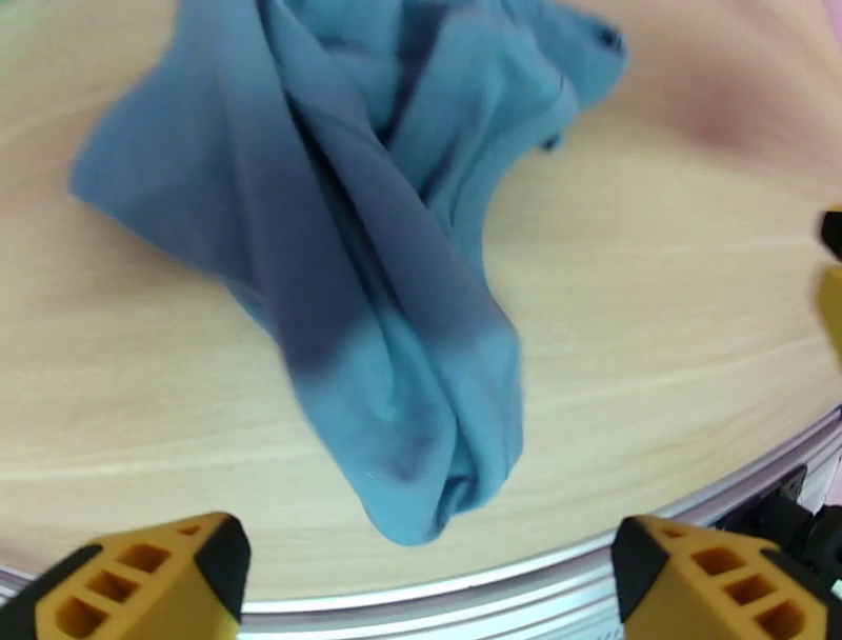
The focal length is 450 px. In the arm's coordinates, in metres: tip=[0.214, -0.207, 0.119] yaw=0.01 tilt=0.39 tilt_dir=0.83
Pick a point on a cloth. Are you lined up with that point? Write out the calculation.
Cloth: pixel (314, 152)
Going straight down, the gripper lands at: (382, 434)
Gap right in the image ≈ -0.021 m
Gap up in the image ≈ 0.095 m
Image right, in the arm's axes = (cos(yaw), sin(yaw)) = (cos(0.01), sin(0.01)) = (1.000, 0.010)
Image up, in the arm's axes = (-sin(yaw), cos(yaw)) = (-0.010, 1.000)
Move = gap right × image right + gap up × image up = -0.021 × (1.000, 0.010) + 0.095 × (-0.010, 1.000) = (-0.022, 0.095) m
New position = tip + move = (0.214, -0.207) + (-0.022, 0.095) = (0.192, -0.112) m
Length of the move = √((-0.022)² + 0.095²) = 0.098 m
Lined up (within 0.02 m)? 0.098 ≥ 0.02, so no
